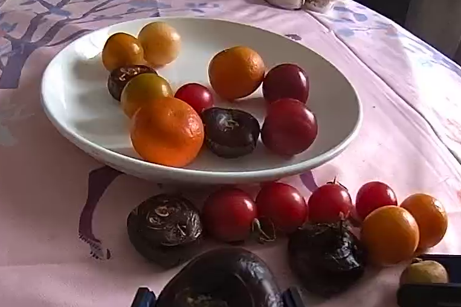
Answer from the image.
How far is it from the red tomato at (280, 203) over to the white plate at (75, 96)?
Looks like 18.3 centimetres.
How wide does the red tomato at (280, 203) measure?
About 3.2 centimetres.
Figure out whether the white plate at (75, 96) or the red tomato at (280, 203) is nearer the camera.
The red tomato sits closer.
